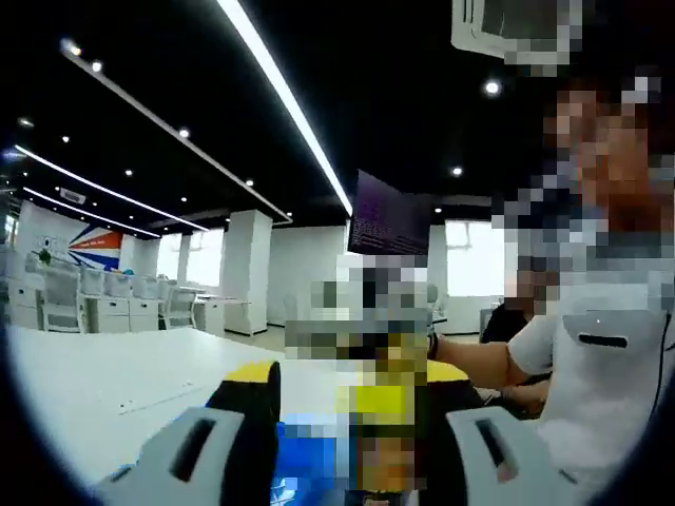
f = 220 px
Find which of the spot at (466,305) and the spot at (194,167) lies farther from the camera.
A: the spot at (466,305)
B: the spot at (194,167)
A
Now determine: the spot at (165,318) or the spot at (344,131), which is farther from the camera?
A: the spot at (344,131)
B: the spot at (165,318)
A
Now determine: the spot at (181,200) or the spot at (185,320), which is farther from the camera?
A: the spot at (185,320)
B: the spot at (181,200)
B
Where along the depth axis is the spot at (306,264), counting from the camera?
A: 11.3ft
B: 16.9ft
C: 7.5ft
B
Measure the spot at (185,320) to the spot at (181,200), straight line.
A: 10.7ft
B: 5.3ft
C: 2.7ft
A
